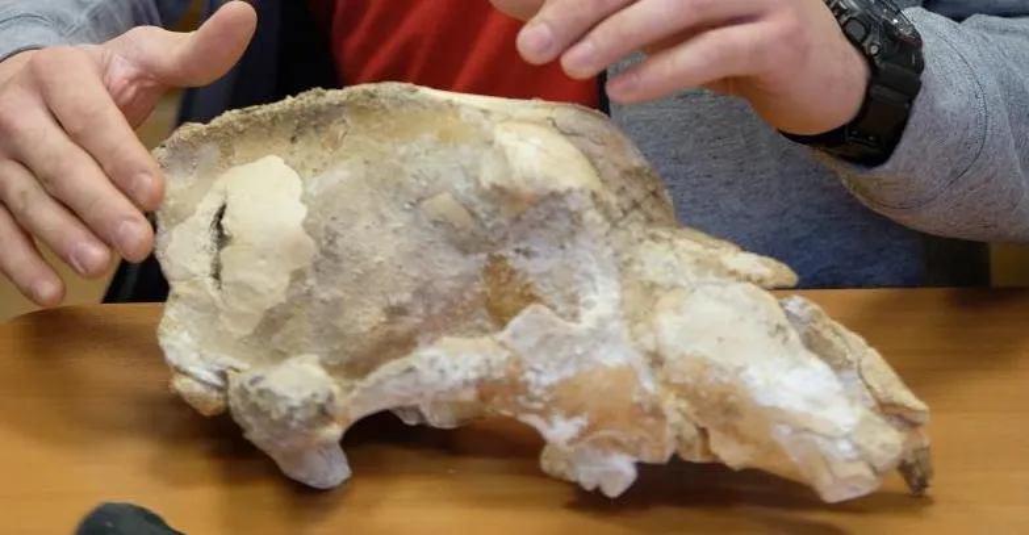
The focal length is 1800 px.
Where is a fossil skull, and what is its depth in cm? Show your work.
Location: (497, 299)
Edges: (160, 209), (923, 409)
Size in pixels = sqrt((923 - 160)**2 + (409 - 209)**2) = 789 px
Physical size ~ 30.0 cm
Depth = focal length * physical size / size in pixels = 1800 * 30.0 / 789 = 68.4 cm
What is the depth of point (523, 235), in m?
0.685
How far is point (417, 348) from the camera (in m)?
0.687
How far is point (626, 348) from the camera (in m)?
0.663
